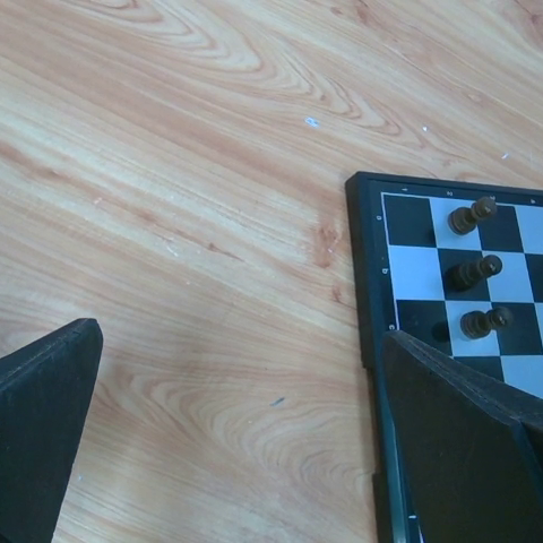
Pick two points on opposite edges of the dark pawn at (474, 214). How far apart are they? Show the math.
Physical size ≈ 2.7 cm
Opposite edges: (450, 227), (494, 205)
Size in the image = √((494 - 450)² + (227 - 205)²) = 49 px
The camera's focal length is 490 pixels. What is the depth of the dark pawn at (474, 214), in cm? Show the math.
Distance = focal length × physical size / size in the image = 490 × 2.7 / 49 = 27.0 cm
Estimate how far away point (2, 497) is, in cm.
9.1
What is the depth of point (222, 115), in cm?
29.2
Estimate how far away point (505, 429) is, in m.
0.078
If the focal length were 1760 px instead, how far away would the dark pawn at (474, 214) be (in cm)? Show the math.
Distance = focal length × physical size / size in the image = 1760 × 2.7 / 49 = 97.0 cm
